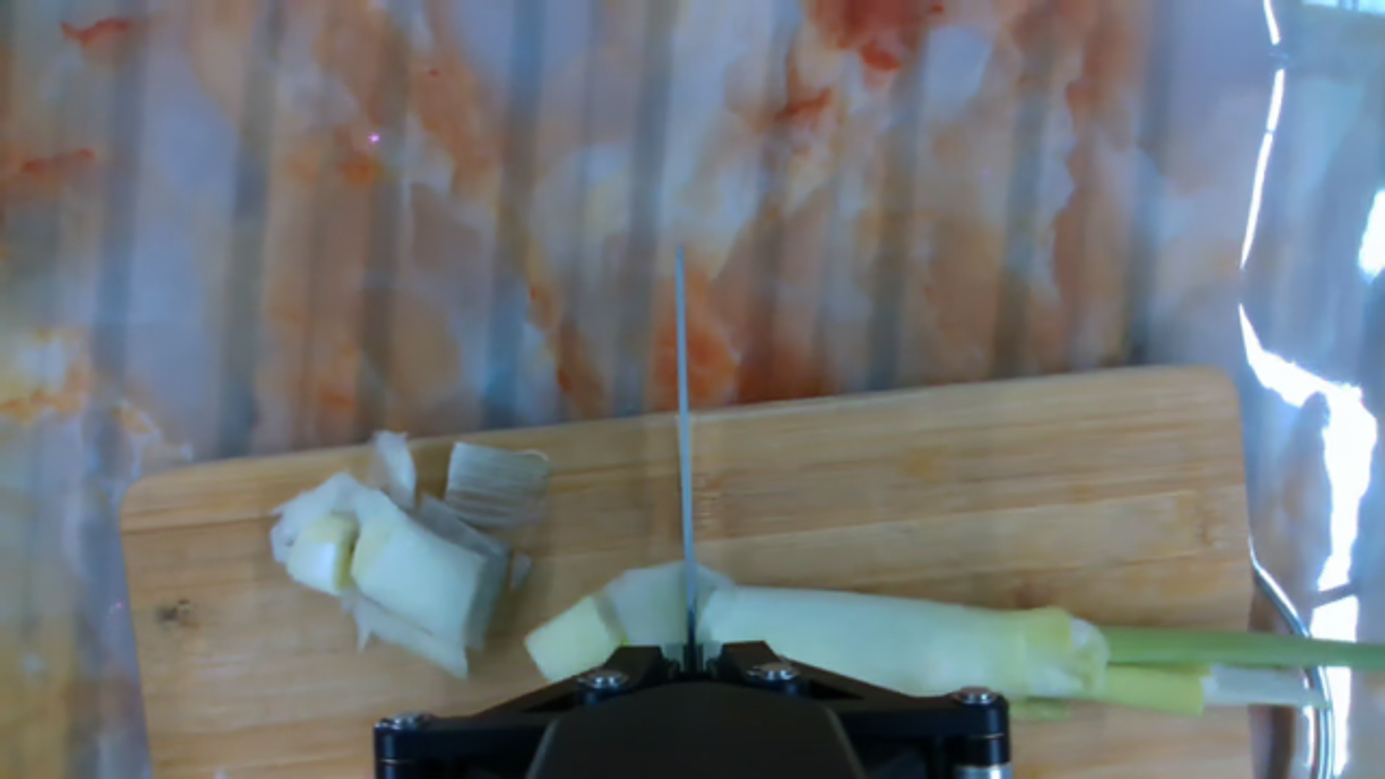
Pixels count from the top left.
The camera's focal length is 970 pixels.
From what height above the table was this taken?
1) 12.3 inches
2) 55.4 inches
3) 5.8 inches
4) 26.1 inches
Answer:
1
